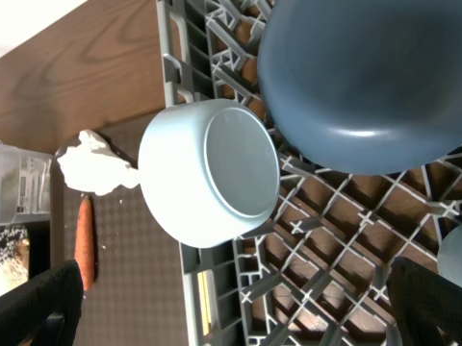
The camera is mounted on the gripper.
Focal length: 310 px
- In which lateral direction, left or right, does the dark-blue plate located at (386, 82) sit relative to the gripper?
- right
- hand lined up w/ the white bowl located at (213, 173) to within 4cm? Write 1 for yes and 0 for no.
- 1
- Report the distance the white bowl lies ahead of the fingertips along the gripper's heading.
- 10.4cm
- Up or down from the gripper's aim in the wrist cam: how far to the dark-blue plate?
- 3.8cm up
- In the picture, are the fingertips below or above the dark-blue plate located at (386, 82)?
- below
